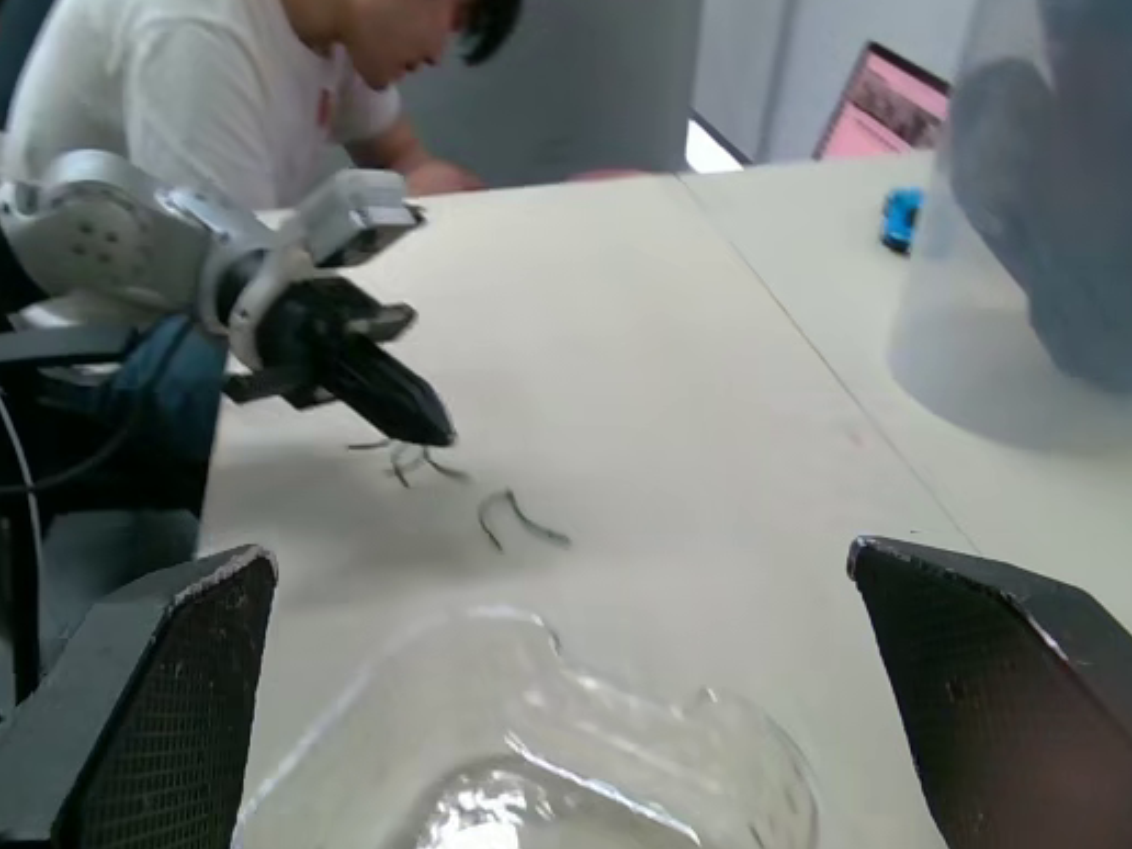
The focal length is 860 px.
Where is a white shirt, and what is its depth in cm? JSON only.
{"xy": [178, 71], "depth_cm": 81.6}
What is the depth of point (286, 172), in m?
0.94
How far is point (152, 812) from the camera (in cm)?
6.5
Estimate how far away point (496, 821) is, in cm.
33.4
